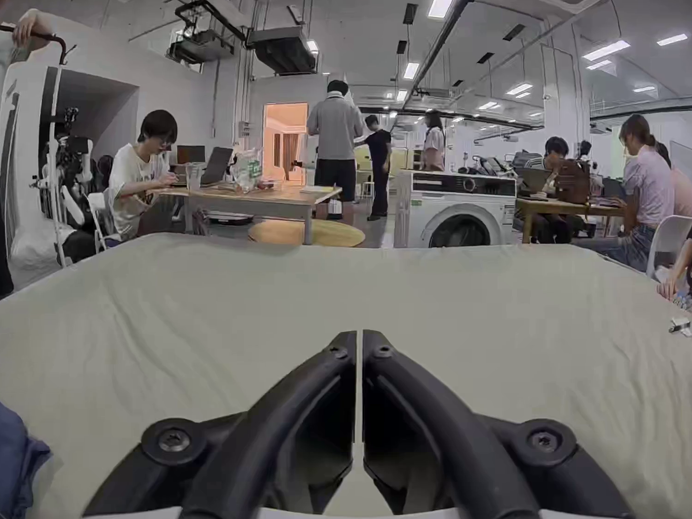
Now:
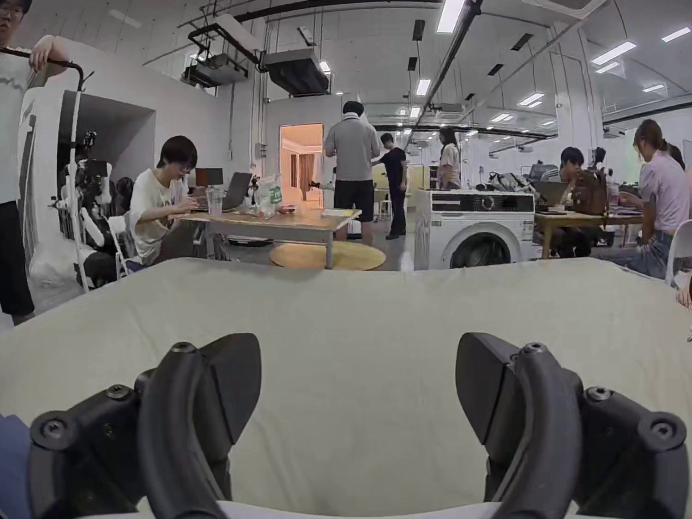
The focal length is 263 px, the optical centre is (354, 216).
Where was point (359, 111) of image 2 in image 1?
[344, 90]
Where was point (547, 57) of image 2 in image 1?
[538, 49]
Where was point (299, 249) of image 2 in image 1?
[278, 226]
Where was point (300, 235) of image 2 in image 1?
[279, 210]
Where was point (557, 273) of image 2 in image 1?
[537, 257]
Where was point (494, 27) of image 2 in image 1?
[487, 16]
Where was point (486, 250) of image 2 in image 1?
[466, 232]
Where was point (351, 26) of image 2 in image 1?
[341, 6]
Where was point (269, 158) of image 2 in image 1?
[252, 136]
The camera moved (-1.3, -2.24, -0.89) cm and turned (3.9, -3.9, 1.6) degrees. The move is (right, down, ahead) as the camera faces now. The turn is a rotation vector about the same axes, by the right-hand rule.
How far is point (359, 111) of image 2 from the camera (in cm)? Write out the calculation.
In image 1: (344, 90)
Lens distortion: too large to triangulate
Depth by eye: about 258.0 cm
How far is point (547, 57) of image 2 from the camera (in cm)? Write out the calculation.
In image 1: (538, 49)
Lens distortion: too large to triangulate
Depth by eye: about 480.7 cm
